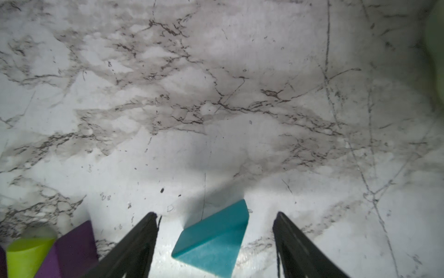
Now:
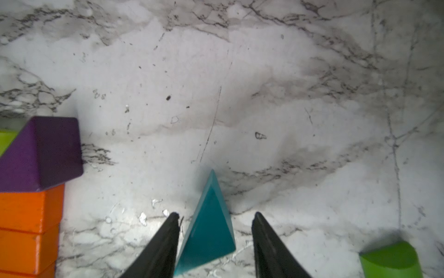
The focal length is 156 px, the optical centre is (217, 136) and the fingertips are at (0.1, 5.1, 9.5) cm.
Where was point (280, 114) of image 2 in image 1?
[261, 189]
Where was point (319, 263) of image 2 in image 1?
out of view
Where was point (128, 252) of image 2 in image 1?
out of view
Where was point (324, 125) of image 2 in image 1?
[303, 192]
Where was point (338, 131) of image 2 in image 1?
[317, 195]
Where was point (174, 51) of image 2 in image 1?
[162, 150]
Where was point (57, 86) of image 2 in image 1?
[71, 195]
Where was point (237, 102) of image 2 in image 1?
[221, 184]
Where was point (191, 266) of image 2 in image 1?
out of view
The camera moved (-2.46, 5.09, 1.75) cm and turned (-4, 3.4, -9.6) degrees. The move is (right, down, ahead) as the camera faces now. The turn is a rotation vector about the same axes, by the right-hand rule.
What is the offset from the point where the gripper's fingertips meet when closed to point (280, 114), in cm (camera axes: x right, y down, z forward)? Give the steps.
Same point in image 1: (261, 189)
Lens distortion: small, but non-square pixels can throw off triangulation
Estimated depth ≈ 11.5 cm
Right of the camera = (x − centre x) × depth / focal length = (280 − 217) × 11.5 / 156 = 4.6 cm
Down from the camera = (y − centre y) × depth / focal length = (114 − 136) × 11.5 / 156 = -1.6 cm
From the fingertips = (right, down, depth) − fingertips = (4.6, -1.6, 11.5) − (0.1, 5.1, 9.5) = (4.5, -6.7, 2.0) cm
Between the fingers? no
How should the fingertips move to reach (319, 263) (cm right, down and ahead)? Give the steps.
Same point in image 1: out of view, so can't triangulate
Estimated depth ≈ 12.0 cm
Right of the camera ≈ 7.9 cm
Down from the camera ≈ 9.2 cm
From the fingertips = (right, down, depth) − fingertips = (7.9, 9.2, 12.0) − (0.1, 5.1, 9.5) = (7.8, 4.1, 2.5) cm
Between the fingers? no
